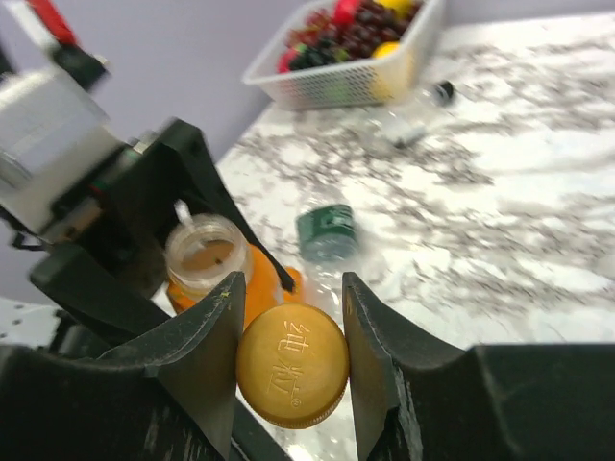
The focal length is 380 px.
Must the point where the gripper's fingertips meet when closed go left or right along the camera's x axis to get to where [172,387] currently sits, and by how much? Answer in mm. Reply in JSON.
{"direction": "left", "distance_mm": 20}

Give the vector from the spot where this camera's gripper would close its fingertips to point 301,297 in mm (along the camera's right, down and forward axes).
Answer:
(-4, 56, 296)

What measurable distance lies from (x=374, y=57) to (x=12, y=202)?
0.56 meters

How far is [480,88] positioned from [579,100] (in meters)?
0.13

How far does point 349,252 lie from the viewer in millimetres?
454

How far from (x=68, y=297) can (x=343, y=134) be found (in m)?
0.55

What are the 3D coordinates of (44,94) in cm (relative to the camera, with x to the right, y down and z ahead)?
(-8.8, -4.6, 12.4)

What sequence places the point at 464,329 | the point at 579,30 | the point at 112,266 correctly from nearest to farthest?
the point at 112,266
the point at 464,329
the point at 579,30

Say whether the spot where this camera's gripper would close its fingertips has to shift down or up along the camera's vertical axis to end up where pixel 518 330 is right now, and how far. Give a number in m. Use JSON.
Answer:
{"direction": "down", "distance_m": 0.070}

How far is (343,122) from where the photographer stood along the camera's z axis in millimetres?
668

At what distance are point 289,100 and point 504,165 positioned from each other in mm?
429

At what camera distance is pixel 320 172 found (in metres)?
0.61

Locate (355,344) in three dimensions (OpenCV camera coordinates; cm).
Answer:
(1.3, 3.3, 11.2)

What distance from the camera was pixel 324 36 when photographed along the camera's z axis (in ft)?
2.10

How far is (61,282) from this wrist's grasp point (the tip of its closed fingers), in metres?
0.10

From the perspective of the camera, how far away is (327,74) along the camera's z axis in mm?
602

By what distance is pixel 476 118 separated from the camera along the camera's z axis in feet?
1.71

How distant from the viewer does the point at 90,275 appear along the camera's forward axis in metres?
0.17

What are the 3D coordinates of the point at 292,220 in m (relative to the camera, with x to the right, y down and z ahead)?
(-0.027, -0.019, 0.579)

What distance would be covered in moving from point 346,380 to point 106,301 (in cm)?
12.0

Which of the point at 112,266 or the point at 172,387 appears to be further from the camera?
the point at 112,266

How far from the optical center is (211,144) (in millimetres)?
821

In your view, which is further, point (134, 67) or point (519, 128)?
point (134, 67)

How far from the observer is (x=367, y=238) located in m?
0.49

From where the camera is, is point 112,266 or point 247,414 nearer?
point 112,266

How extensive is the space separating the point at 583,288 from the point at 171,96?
28.62 inches

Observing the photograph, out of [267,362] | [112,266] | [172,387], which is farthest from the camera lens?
[112,266]
